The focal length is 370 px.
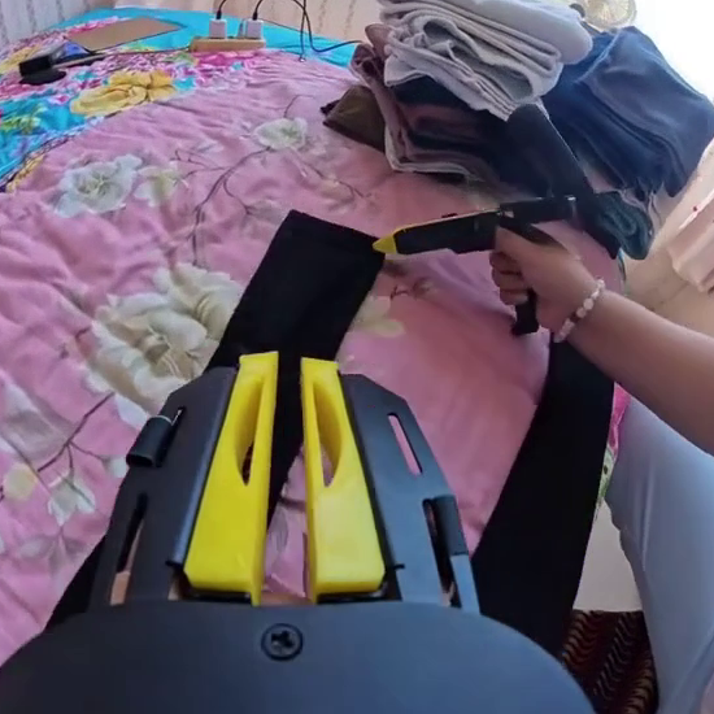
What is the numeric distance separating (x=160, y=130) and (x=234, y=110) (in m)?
0.154

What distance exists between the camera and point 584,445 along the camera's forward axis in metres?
0.416

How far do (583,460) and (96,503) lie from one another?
538 millimetres

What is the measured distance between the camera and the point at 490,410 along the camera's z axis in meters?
0.402

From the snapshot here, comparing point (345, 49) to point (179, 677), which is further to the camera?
point (345, 49)

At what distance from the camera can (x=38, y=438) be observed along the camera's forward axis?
265 millimetres

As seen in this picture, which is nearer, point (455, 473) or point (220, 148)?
point (455, 473)

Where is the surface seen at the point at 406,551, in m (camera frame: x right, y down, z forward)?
(0.011, 0.039, 0.068)

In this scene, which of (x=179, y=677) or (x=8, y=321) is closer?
(x=179, y=677)

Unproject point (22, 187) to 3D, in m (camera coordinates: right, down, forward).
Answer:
(-0.520, -0.278, 0.383)

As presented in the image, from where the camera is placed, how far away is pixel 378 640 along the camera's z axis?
0.156 ft

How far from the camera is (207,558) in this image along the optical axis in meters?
0.060

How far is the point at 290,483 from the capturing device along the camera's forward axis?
31.4cm

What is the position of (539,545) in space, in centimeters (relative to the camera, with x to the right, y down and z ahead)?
(20.2, 19.8, 34.2)

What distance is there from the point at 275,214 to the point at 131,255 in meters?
0.198

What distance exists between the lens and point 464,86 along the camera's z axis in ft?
1.466

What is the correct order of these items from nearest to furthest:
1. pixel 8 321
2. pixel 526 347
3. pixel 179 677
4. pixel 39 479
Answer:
pixel 179 677 → pixel 39 479 → pixel 8 321 → pixel 526 347

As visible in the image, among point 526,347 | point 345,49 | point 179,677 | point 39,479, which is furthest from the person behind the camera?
point 345,49

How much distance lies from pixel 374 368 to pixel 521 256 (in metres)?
0.195

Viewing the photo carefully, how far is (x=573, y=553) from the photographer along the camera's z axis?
0.347m

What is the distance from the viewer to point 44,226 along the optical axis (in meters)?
0.353

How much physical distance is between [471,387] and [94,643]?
0.409 meters

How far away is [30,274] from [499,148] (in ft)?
2.400
